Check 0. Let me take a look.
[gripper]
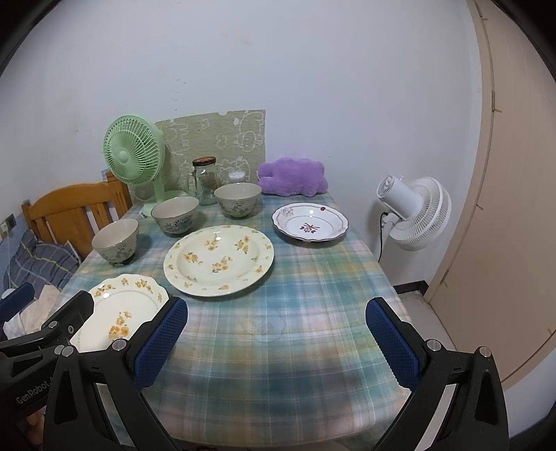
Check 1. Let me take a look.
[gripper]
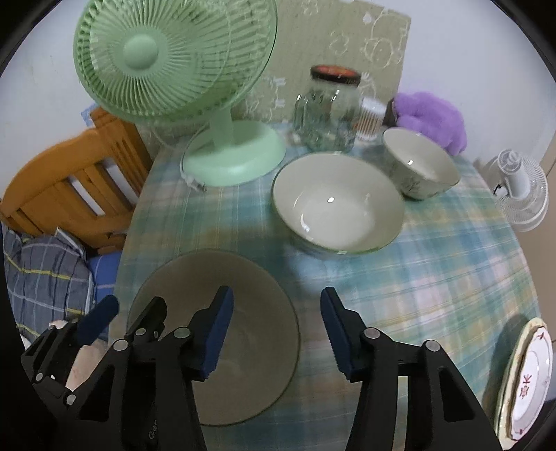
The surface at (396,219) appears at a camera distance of 0.18 m.
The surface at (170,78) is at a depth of 0.13 m.
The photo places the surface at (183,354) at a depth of 0.07 m.
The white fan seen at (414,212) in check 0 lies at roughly 0.62 m from the camera.
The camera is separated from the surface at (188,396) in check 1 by 0.05 m.
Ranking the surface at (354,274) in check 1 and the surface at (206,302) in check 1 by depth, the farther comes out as the surface at (354,274) in check 1.
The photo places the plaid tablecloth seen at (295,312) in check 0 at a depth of 0.31 m.
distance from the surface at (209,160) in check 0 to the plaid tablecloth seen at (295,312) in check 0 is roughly 0.48 m
